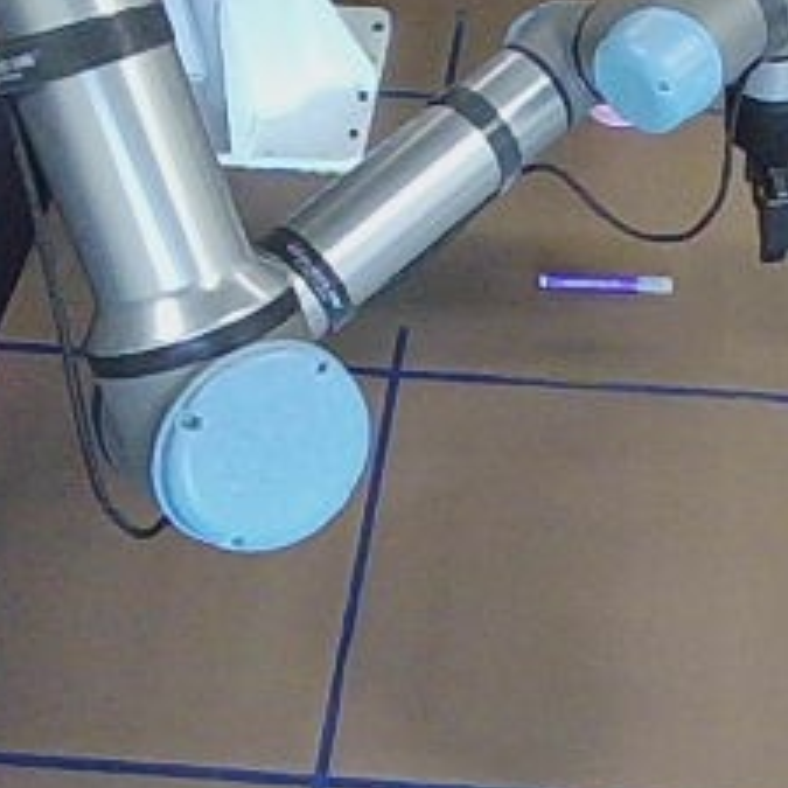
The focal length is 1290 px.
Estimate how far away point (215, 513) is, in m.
0.666
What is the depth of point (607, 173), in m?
1.418
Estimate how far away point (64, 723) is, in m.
1.053
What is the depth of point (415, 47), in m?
1.538
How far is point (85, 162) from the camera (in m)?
0.631
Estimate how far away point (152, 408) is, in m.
0.666
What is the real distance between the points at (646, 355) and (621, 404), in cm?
6.6
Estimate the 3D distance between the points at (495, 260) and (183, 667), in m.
0.519
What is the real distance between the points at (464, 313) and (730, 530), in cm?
35.5
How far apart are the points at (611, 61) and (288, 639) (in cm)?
55.6
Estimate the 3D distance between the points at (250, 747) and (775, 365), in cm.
59.9
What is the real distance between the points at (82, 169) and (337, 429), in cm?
18.1
